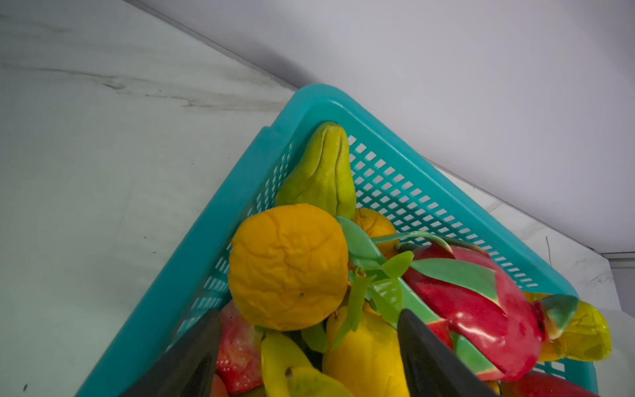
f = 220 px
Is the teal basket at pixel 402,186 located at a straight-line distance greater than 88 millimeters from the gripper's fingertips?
yes

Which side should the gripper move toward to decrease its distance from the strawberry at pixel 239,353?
left

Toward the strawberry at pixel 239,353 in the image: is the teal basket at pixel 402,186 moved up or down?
down

